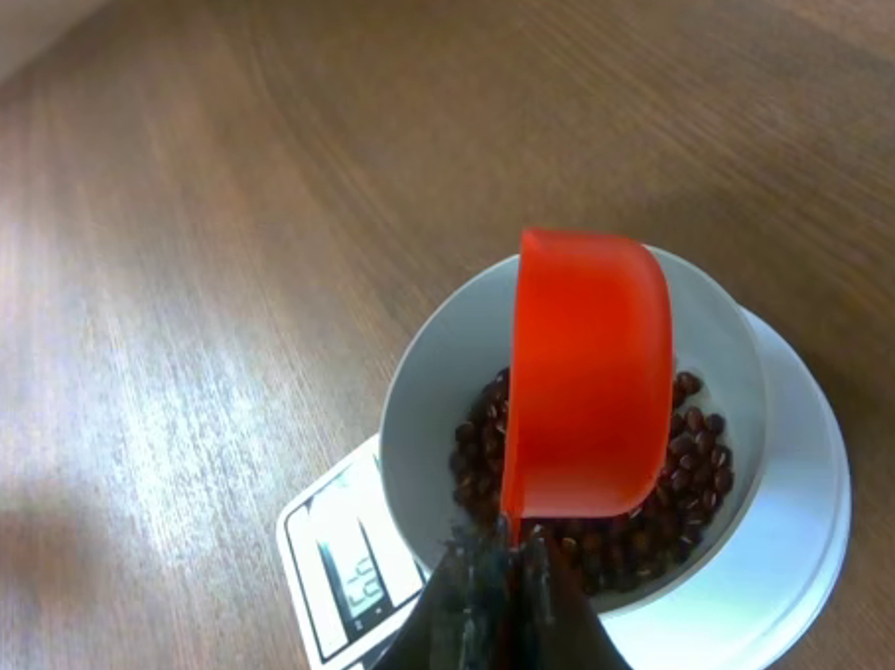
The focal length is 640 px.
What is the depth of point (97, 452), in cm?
37.9
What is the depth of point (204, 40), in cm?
60.4
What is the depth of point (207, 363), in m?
0.38
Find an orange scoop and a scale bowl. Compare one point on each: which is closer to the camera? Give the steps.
Orange scoop: at (590, 367), depth ~ 9.9 cm
Scale bowl: at (460, 347), depth ~ 22.9 cm
Compare the depths: 9.9 < 22.9
Closer to the camera: orange scoop
